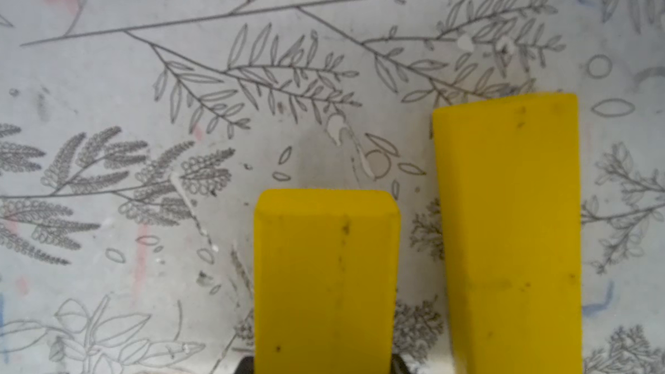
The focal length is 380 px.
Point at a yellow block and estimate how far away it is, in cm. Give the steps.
Pixel: (327, 235)
Edges: (255, 343), (390, 343)
Apparent size = 390 − 255 = 135 px
Physical size ≈ 2.9 cm
Distance = focal length × physical size / apparent size = 380 × 2.9 / 135 = 8.2 cm
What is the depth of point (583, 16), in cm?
9.6
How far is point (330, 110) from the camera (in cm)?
9.9
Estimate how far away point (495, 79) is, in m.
0.098
